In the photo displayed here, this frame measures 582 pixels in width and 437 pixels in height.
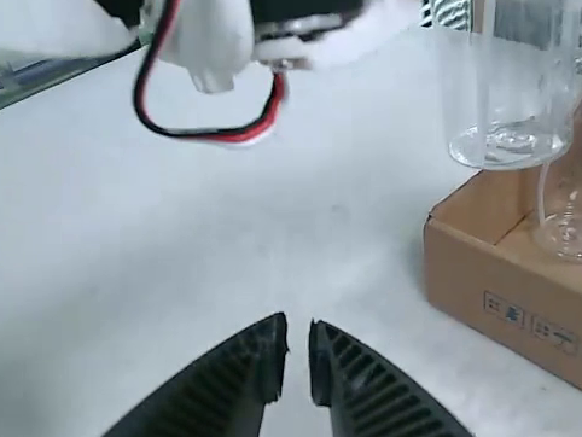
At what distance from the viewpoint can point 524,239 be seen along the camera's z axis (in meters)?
0.29

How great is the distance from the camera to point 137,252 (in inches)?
14.07

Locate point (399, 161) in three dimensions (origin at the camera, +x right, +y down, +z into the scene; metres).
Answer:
(0.077, -0.041, 0.386)

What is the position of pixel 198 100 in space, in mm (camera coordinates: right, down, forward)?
(-87, -112, 531)

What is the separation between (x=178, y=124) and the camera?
49.7 centimetres

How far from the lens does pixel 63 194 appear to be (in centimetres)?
43.6

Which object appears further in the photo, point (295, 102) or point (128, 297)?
point (295, 102)

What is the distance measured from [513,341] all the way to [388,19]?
6.91 inches

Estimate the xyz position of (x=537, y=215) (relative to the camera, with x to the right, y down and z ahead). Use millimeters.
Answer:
(133, -2, 286)

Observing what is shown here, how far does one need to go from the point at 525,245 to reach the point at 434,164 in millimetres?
104

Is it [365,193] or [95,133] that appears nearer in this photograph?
[365,193]

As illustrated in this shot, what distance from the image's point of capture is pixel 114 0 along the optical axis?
0.10 meters

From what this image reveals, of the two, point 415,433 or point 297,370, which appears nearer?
point 415,433

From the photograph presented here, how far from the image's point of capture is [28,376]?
0.29 metres

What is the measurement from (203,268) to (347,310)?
0.10m

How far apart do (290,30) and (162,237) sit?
0.924 feet

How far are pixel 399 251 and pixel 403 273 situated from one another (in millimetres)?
18

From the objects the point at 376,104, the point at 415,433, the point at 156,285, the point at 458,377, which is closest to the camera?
the point at 415,433

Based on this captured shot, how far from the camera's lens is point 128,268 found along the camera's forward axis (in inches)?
13.63

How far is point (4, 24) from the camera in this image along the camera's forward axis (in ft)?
0.28

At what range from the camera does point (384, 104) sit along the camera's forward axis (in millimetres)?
460

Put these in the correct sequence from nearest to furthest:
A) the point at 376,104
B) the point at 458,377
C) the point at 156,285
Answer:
the point at 458,377 → the point at 156,285 → the point at 376,104

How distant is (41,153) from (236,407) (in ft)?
1.52
